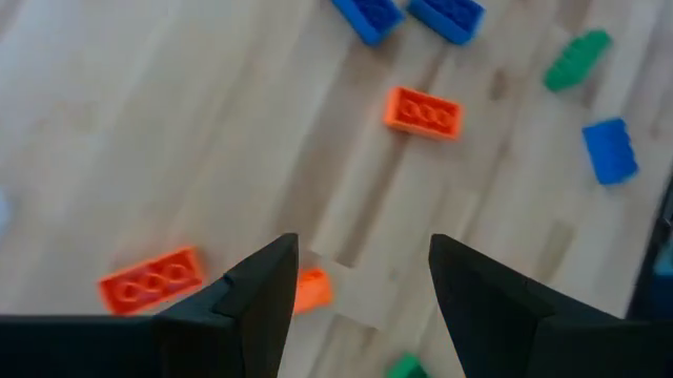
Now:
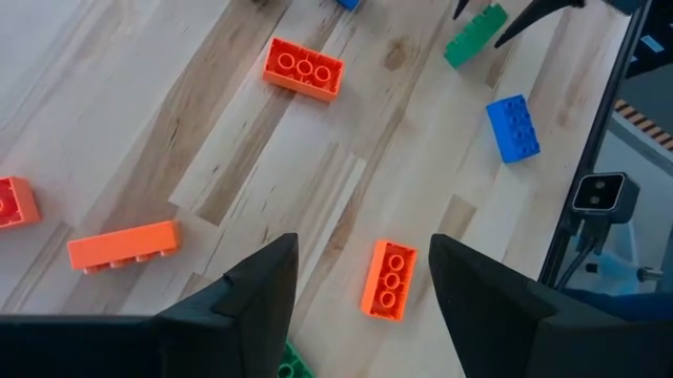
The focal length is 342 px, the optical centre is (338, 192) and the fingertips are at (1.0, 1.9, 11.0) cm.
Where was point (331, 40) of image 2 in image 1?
[440, 77]
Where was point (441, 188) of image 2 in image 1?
[542, 215]
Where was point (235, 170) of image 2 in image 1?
[364, 215]
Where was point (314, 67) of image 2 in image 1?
[435, 113]
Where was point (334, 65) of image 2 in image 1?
[452, 109]
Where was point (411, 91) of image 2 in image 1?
[515, 121]
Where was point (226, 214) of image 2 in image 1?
[360, 257]
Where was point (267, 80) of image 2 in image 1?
[389, 126]
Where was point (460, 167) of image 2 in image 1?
[559, 192]
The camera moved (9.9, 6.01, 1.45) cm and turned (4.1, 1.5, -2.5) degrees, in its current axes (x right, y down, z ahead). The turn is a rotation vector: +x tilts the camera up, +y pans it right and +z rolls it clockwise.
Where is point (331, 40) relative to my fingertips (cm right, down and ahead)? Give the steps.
Same point in image 1: (440, 77)
Lens distortion: small
With the camera's turn undone = (440, 77) rotated by (-4.1, -1.5, 2.5) degrees = (433, 109)
Disparity in x = 433 - 331 = 102 px
Pixels from centre = 433 - 338 = 95 px
Depth = (focal length * move right - pixels from centre * move ahead) / disparity = (342 * 9.9 - 95 * 1.45) / 102 = (3385.8 - 137.75) / 102 = 3248.05 / 102 = 31.8 cm
Right of the camera = (x - centre x) * depth / focal length = (331 - 338) * 31.8 / 342 = -0.7 cm
Down from the camera = (y - centre y) * depth / focal length = (40 - 192) * 31.8 / 342 = -14.1 cm
Offset = (right, down, depth) - fingertips = (-0.7, -14.1, 31.8) - (1.0, 1.9, 11.0) = (-1.7, -16.0, 20.8) cm
Between the fingers? no
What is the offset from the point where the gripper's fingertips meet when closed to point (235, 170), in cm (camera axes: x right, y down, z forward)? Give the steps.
Same point in image 1: (364, 215)
Lens distortion: small
With the camera's turn undone = (364, 215) rotated by (-4.1, -1.5, 2.5) degrees = (354, 241)
Disparity in x = 354 - 235 = 119 px
Pixels from centre = 354 - 338 = 16 px
Depth = (focal length * move right - pixels from centre * move ahead) / disparity = (342 * 9.9 - 16 * 1.45) / 119 = (3385.8 - 23.2) / 119 = 3362.6 / 119 = 28.3 cm
Right of the camera = (x - centre x) * depth / focal length = (235 - 338) * 28.3 / 342 = -8.5 cm
Down from the camera = (y - centre y) * depth / focal length = (170 - 192) * 28.3 / 342 = -1.8 cm
Offset = (right, down, depth) - fingertips = (-8.5, -1.8, 28.3) - (1.0, 1.9, 11.0) = (-9.5, -3.7, 17.3) cm
Between the fingers? no
